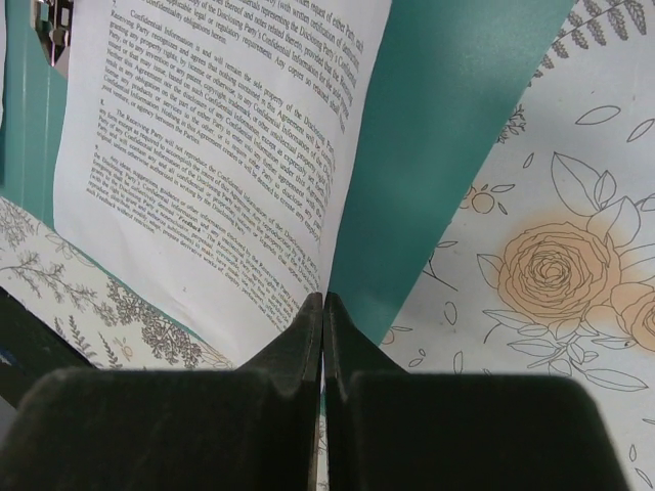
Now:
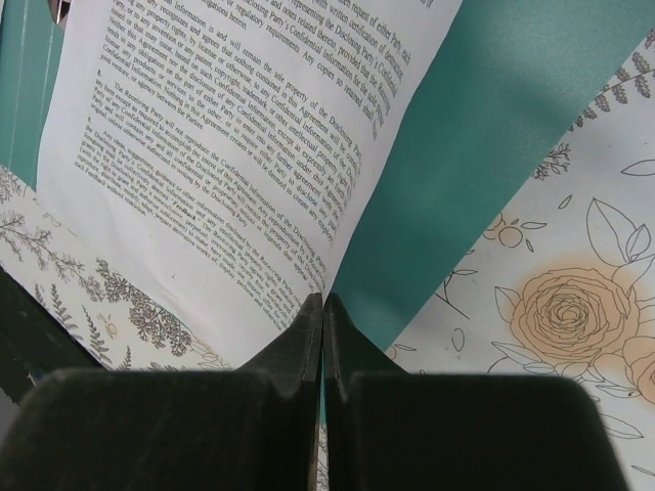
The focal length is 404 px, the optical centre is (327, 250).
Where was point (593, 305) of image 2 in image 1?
[573, 258]
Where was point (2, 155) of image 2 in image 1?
[15, 199]
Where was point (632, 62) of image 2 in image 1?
[567, 18]
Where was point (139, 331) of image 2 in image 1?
[153, 350]
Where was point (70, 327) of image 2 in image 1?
[89, 356]
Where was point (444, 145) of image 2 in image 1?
[407, 125]
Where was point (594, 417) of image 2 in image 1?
on the gripper
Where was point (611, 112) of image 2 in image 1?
[555, 67]
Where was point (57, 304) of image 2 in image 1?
[76, 334]
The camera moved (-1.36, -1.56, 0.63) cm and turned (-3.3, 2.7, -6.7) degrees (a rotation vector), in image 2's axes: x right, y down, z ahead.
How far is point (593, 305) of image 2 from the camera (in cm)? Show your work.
Match in image 1: (573, 258)
Lens distortion: small
Without the rotation = (573, 258) rotated by (3.3, -2.7, 6.7) degrees = (546, 262)
Shift in x = 546 − 593 = -47 px
Pixels from centre = 546 − 327 = 219 px
Depth = (focal length × move right − pixels from centre × move ahead) ÷ shift = (404 × (-1.36) − 219 × 0.63) ÷ (-47) = (-549.44 − 137.97) ÷ (-47) = -687.41 ÷ (-47) = 14.6 cm
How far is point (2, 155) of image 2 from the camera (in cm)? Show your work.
Match in image 1: (15, 199)
Lens distortion: small
Without the rotation = (15, 199) rotated by (3.3, -2.7, 6.7) degrees = (-11, 134)
Shift in y = 134 − 155 = -21 px
Pixels from centre = 134 − 250 = -116 px
Depth = (focal length × move down − pixels from centre × move ahead) ÷ shift = (404 × (-1.56) − (-116) × 0.63) ÷ (-21) = (-630.24 − (-73.08)) ÷ (-21) = -557.16 ÷ (-21) = 26.5 cm
